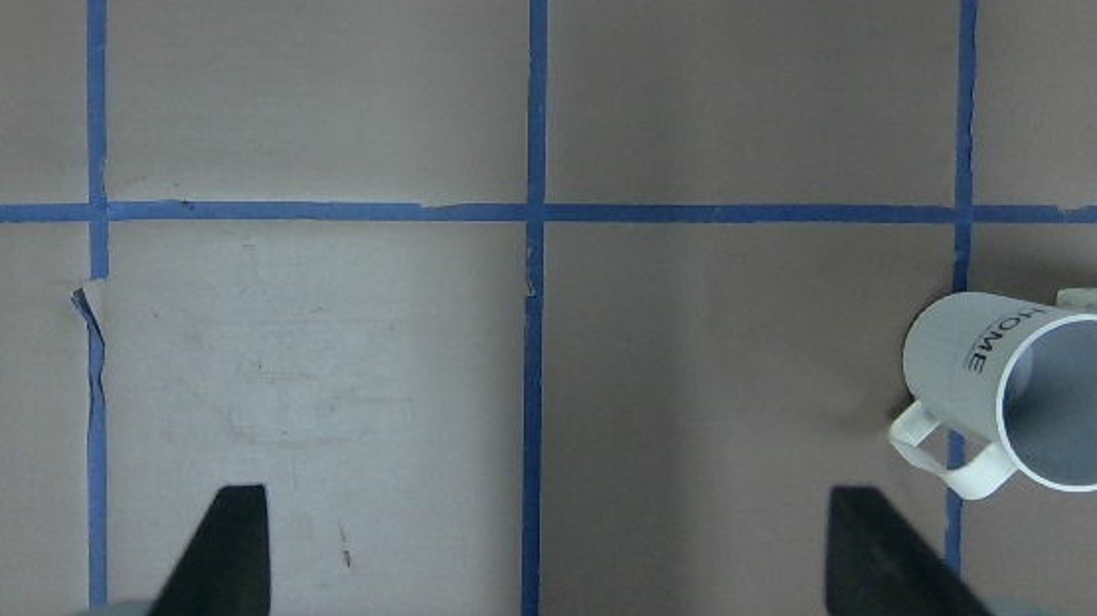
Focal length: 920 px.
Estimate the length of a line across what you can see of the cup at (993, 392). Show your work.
Real size ≈ 10.1 cm
Edges: (993, 295), (993, 490)
Size in pixels = 490 - 295 = 195 px
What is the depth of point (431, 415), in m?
0.51
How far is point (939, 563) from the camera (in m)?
0.12
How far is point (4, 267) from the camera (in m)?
0.50
